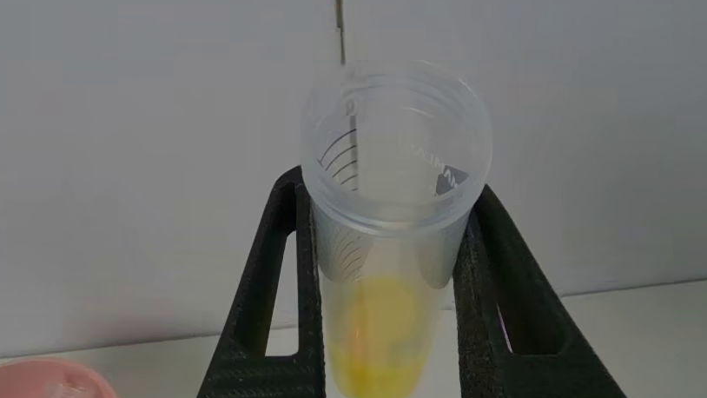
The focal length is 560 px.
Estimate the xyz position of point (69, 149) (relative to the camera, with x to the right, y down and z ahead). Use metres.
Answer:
(-0.173, -0.030, 0.335)

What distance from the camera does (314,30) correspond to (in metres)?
0.308

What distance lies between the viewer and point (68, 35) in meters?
0.292

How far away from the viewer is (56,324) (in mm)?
430

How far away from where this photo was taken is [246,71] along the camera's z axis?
318mm

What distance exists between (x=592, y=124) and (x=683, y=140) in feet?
0.230

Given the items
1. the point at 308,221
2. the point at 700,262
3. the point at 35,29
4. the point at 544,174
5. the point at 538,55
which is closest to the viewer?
the point at 308,221

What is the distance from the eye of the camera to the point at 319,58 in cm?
31.9

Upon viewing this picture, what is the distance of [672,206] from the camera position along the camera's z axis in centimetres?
42.2

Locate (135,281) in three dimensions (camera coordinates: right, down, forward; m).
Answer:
(-0.161, 0.061, 0.409)

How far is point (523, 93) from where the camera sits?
349 mm

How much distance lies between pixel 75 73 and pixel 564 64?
283mm

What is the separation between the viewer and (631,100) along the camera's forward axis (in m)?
0.361

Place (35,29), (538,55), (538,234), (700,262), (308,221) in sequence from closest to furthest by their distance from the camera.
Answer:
(308,221) < (35,29) < (538,55) < (538,234) < (700,262)

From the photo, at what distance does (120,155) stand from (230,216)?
8.2 cm

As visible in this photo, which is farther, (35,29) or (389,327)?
(35,29)

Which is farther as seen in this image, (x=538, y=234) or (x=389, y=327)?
(x=538, y=234)

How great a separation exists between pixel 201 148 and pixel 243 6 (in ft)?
0.307

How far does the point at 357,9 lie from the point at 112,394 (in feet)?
0.869

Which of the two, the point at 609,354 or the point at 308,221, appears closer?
the point at 308,221

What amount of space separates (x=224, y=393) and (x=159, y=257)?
346 mm

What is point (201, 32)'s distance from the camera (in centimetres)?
30.1

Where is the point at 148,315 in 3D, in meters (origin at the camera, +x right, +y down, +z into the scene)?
(-0.162, 0.092, 0.434)
